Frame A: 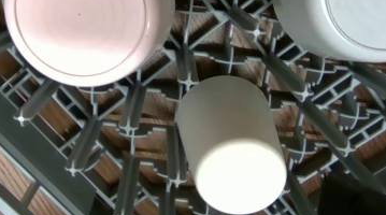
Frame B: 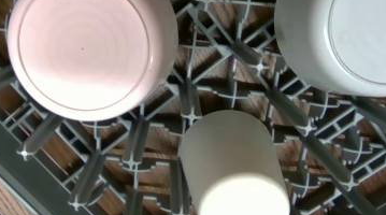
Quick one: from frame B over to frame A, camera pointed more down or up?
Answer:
down
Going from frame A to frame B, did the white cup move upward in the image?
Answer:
no
